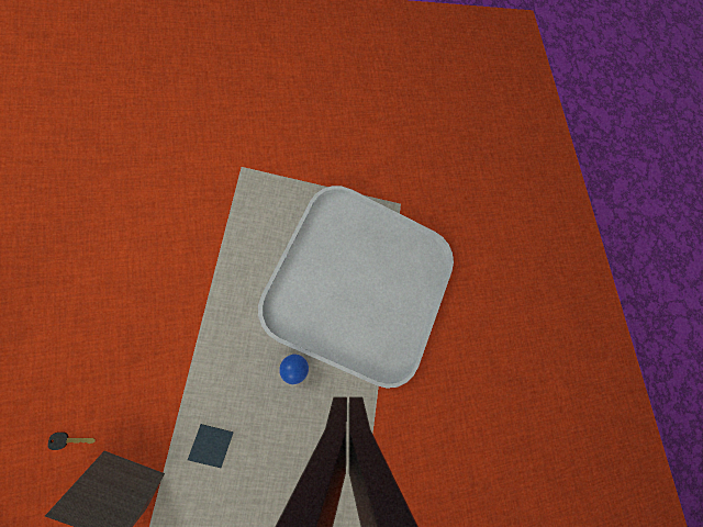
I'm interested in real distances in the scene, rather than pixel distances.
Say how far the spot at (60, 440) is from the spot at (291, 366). 30.7 cm
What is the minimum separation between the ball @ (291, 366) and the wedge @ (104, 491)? 19.4 cm
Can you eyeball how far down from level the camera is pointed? 73°
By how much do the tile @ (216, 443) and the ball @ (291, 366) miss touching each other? 9.9 cm
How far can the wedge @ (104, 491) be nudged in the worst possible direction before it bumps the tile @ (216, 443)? 3.1 cm
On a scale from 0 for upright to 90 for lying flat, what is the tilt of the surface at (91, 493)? 30°
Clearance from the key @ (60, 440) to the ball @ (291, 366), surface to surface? 24.9 cm
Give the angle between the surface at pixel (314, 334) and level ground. 0°
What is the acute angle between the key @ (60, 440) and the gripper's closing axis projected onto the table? 2°
